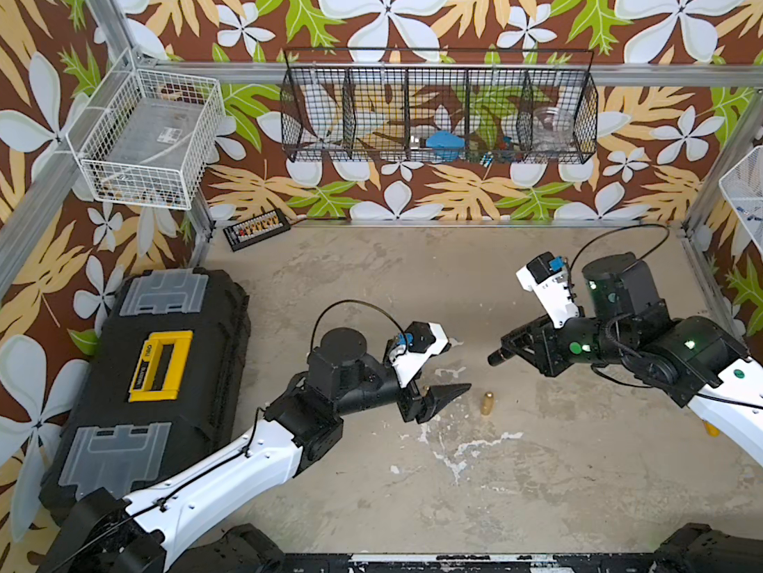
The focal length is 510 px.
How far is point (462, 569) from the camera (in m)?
0.776
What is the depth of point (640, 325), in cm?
54.2
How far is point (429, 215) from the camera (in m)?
1.261
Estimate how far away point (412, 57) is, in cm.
94.0
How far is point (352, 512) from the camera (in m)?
0.828
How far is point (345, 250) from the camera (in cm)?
118.9
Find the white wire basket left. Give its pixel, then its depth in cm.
(149, 142), 86.9 cm
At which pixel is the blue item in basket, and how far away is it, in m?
(447, 145), 0.956 m
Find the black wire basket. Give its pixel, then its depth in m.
(378, 106), 0.995 m
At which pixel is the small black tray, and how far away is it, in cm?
(252, 229), 119.2 cm
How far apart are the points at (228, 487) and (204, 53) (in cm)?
78.3
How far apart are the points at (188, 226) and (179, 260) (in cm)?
8.6
